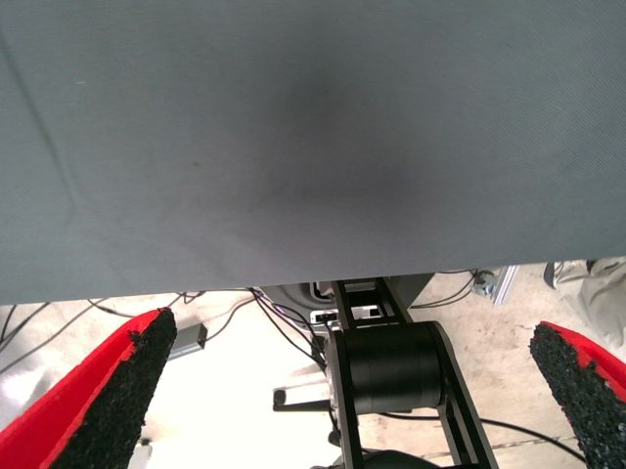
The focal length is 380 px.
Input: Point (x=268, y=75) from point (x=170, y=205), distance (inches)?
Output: I get 3 inches.
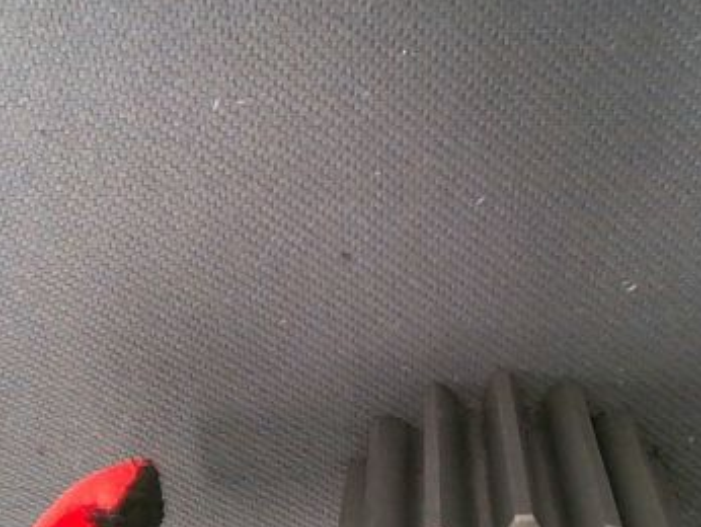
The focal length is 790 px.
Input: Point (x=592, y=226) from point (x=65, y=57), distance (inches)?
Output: I get 2 inches.
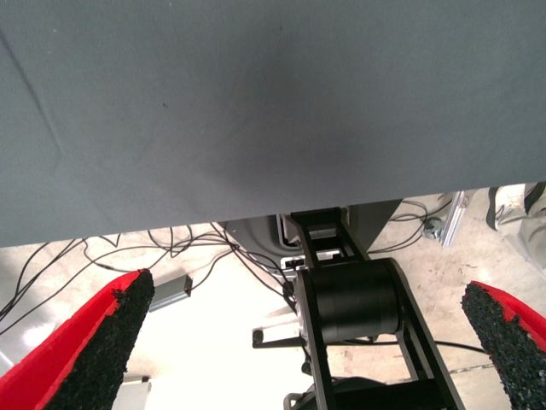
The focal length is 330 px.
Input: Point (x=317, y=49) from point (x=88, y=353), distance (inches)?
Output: I get 7 inches.
